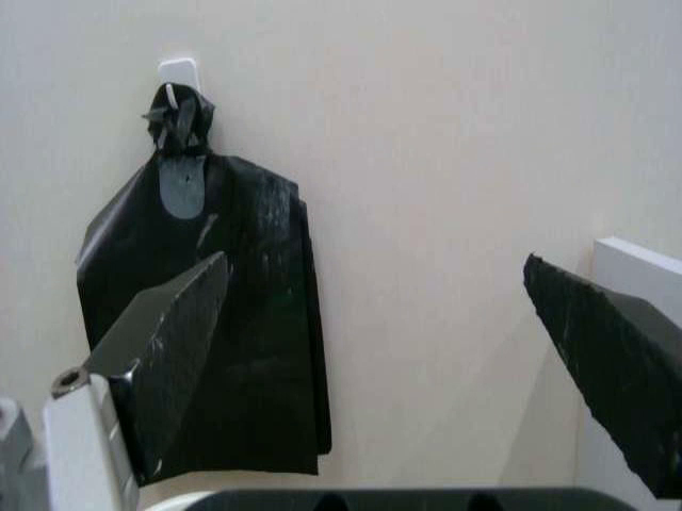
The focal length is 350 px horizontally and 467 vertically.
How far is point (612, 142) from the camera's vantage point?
0.474 metres

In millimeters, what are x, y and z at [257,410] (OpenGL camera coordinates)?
(-113, -163, -492)

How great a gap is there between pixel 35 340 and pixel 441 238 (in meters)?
0.619

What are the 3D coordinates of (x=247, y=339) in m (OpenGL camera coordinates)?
(-0.122, -0.084, -0.474)

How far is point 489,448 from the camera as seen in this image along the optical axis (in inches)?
21.95

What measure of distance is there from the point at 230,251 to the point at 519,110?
411 mm

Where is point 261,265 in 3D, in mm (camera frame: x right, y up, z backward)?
(-99, -8, -454)

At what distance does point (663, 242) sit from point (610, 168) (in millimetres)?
123

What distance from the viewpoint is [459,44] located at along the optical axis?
1.470ft

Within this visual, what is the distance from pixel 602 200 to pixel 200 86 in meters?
0.571

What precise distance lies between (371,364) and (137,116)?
0.420 meters

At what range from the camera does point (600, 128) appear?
470mm

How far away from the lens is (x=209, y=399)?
0.491 metres

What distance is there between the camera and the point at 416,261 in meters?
0.501

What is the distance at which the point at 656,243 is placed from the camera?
0.501 metres

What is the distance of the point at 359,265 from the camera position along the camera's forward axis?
19.74 inches

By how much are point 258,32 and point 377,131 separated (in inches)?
7.14

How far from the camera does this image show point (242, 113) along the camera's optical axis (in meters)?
0.462
